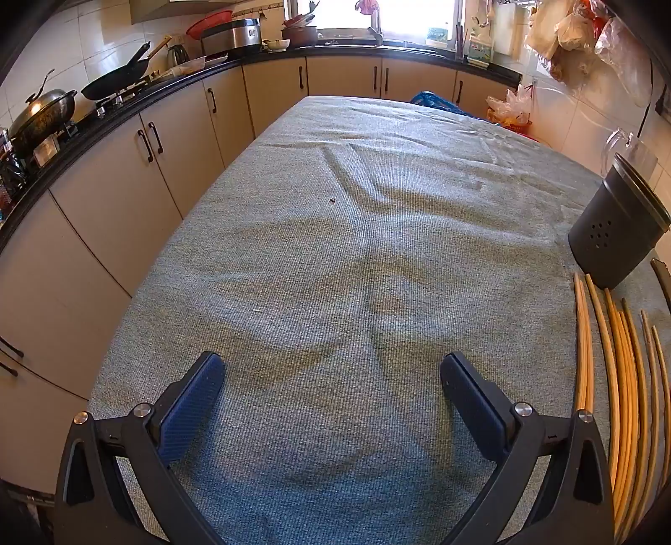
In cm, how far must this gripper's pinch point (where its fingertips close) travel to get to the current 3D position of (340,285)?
3.3

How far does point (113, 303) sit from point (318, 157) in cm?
80.1

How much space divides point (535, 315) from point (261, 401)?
161 millimetres

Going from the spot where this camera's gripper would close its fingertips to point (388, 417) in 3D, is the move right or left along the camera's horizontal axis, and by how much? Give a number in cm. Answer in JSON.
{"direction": "right", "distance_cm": 2.4}

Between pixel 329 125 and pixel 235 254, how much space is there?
22.0 centimetres

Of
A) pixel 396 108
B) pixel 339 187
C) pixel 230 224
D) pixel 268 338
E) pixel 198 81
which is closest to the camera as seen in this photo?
pixel 268 338

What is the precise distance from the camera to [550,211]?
188 mm

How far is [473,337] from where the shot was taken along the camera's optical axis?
11.7 cm

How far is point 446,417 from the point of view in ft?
0.31

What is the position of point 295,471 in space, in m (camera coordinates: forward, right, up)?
(0.083, -0.015, -0.078)

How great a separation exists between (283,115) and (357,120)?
0.11 metres

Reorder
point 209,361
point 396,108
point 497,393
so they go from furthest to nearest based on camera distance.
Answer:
point 396,108 → point 209,361 → point 497,393

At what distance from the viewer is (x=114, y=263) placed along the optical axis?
0.58 m

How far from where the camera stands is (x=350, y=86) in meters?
1.02

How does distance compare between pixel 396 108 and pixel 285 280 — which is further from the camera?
pixel 396 108

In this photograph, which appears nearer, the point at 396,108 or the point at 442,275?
the point at 442,275

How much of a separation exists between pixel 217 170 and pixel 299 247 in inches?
46.27

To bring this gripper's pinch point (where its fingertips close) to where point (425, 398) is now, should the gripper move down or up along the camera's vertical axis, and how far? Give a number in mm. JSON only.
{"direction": "down", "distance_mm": 18}

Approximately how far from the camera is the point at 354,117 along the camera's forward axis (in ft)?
0.97

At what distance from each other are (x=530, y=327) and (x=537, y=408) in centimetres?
4.9

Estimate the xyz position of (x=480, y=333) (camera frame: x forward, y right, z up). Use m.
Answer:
(0.118, 0.078, -0.029)

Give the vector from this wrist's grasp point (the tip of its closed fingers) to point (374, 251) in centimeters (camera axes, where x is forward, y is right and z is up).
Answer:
(2.1, 2.5, 5.1)

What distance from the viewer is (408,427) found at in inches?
3.69

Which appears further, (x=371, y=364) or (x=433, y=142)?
(x=433, y=142)

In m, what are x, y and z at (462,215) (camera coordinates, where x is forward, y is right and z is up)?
(0.174, 0.098, 0.048)

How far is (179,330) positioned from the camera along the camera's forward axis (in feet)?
0.39

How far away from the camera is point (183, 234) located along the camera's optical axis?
163mm
